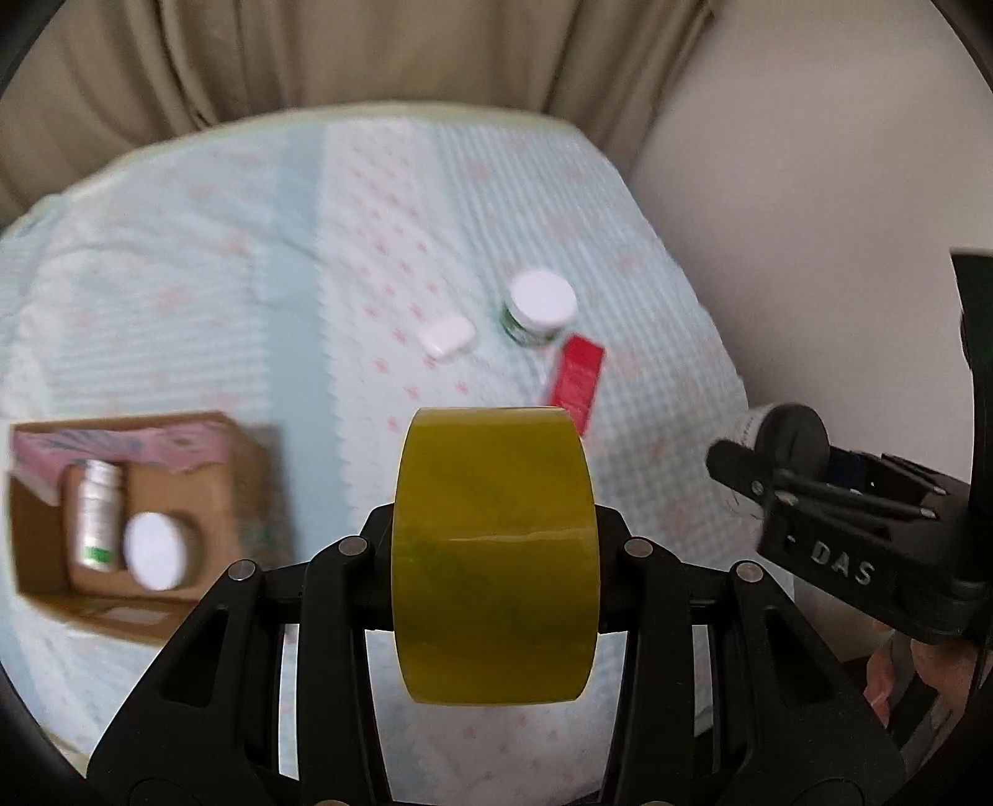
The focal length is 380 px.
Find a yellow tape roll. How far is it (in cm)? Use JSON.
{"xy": [493, 576], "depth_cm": 5.8}
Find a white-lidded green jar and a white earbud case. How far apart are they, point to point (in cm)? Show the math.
White-lidded green jar: pixel (539, 307), depth ≈ 35.3 cm
White earbud case: pixel (450, 335), depth ≈ 36.9 cm
Gap in the image plane ≈ 8.8 cm
Depth gap = 36.9 - 35.3 = 1.6 cm
Straight-line distance = sqrt(gap in the image plane^2 + depth gap^2) = sqrt(8.8^2 + 1.6^2) = 8.9 cm
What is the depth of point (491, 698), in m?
0.059
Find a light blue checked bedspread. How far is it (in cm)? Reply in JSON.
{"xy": [186, 279], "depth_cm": 32.5}
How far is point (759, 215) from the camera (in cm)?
47.0
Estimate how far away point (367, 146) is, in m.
0.464
